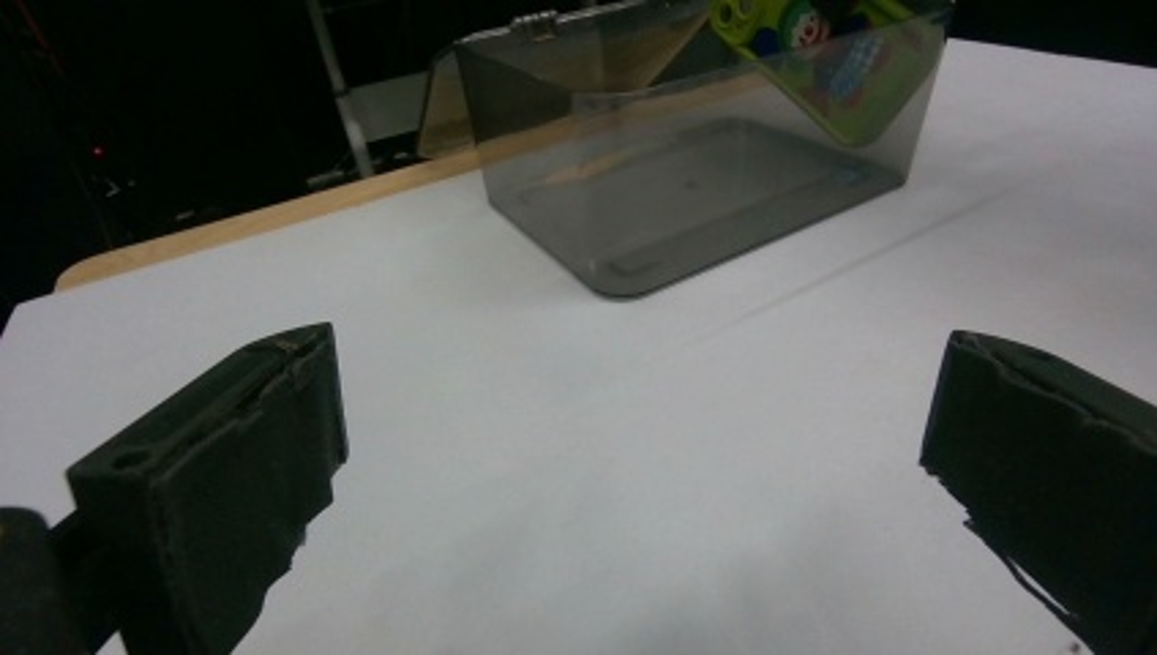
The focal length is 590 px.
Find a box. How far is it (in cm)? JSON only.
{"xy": [680, 137], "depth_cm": 25.3}
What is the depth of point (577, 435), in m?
0.226
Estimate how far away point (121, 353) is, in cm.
29.6
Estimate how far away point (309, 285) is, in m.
0.331
